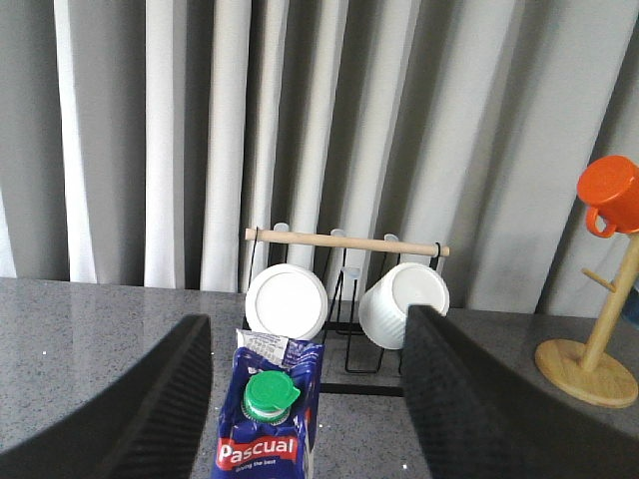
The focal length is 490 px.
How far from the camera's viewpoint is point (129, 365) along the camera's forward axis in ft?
1.956

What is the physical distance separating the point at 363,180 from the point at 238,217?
0.195m

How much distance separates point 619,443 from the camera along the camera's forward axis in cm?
6.5

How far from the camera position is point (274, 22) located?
612 mm

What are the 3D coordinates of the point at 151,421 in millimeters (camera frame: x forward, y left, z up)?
(76, 26, -32)

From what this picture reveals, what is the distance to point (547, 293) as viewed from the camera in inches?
33.10

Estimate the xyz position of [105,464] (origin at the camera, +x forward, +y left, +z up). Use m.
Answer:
(0.063, 0.027, -0.032)

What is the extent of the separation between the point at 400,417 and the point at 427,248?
201 mm

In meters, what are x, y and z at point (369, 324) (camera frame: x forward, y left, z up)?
(0.589, -0.060, -0.129)

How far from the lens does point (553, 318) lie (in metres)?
0.840

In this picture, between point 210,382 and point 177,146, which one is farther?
point 177,146

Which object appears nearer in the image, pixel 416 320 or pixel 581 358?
pixel 416 320

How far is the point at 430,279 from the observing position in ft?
1.832

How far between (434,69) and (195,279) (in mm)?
494

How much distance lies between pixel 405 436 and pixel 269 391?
30.4 centimetres

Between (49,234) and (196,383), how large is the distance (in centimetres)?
74.7

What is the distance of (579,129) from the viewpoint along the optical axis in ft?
2.289

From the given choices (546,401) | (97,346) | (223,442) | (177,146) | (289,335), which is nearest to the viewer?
(546,401)

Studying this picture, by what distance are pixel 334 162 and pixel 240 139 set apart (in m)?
0.147

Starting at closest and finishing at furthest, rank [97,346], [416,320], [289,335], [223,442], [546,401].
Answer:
[546,401], [416,320], [223,442], [289,335], [97,346]

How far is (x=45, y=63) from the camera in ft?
2.150

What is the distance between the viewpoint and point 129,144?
702 mm

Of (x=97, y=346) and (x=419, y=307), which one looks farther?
(x=97, y=346)
